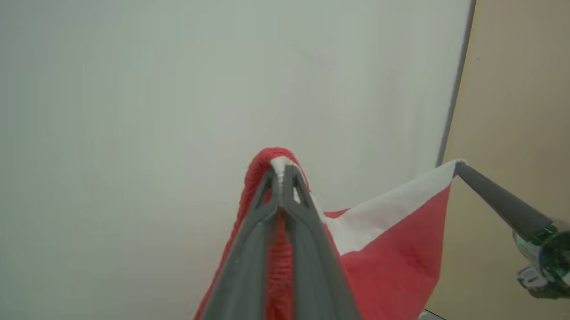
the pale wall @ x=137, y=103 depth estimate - 23 cm
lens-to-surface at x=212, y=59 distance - 28 cm
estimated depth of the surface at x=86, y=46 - 20 cm
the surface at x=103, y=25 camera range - 21 cm
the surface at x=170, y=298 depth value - 28 cm
